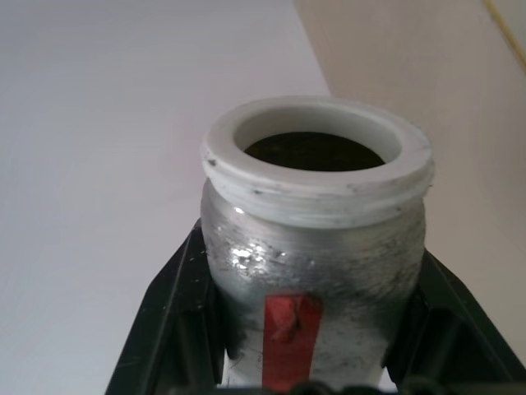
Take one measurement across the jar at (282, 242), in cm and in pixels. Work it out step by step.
Real span ≈ 4.2 cm
Opposite edges: (206, 241), (423, 245)
Span in the image = √((423 − 206)² + (245 − 241)²) = 217 px
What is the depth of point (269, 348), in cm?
6.3
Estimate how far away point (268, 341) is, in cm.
6.2
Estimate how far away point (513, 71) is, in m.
0.181
